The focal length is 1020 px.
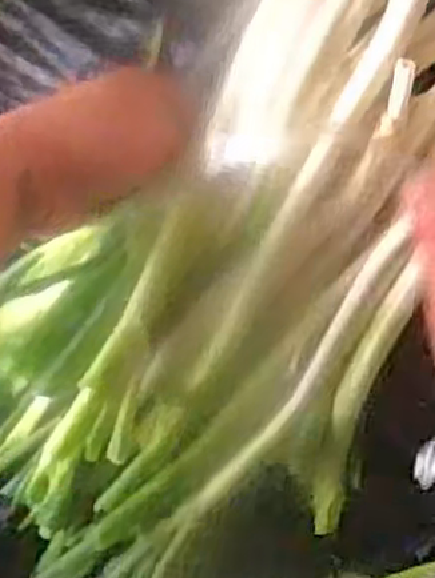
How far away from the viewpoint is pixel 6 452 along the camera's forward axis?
56.1 centimetres

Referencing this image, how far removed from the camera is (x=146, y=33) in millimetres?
554

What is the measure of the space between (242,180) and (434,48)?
0.13 meters

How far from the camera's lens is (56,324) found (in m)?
0.51

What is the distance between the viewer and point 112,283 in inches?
19.66

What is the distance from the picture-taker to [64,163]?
0.44 meters

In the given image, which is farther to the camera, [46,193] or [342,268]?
[342,268]

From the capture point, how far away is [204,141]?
0.48 m

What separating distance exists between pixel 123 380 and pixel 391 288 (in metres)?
0.14

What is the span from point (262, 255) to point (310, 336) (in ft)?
0.17

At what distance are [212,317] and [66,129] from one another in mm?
124

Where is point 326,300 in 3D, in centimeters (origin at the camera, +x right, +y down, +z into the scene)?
(5.4, 0.6, 50.5)

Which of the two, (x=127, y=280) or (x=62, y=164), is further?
(x=127, y=280)

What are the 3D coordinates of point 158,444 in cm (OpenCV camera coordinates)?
(-3.1, 8.1, 53.8)

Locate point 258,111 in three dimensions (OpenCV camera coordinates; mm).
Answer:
(19, -84, 477)

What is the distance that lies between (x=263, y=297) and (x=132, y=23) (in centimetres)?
17.1

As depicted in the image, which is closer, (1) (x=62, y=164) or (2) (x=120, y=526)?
(1) (x=62, y=164)

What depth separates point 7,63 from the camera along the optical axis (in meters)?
0.57

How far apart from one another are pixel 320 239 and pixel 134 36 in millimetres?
162

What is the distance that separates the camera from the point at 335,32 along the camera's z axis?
1.537 ft

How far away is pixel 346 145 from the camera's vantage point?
0.47m
